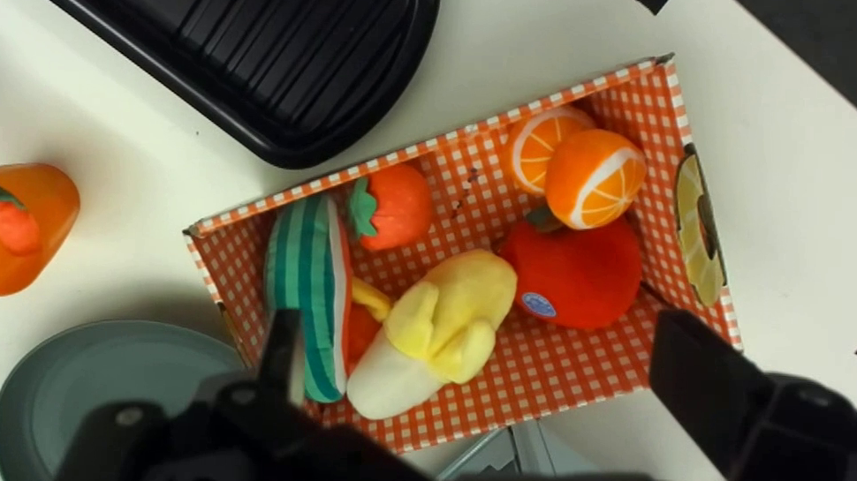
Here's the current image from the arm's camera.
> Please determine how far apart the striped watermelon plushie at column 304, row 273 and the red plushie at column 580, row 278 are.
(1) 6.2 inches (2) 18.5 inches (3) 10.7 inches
1
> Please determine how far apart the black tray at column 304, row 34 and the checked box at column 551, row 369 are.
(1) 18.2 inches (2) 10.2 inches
2
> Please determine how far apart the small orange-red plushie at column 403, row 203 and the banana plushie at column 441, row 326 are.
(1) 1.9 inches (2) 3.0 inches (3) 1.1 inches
2
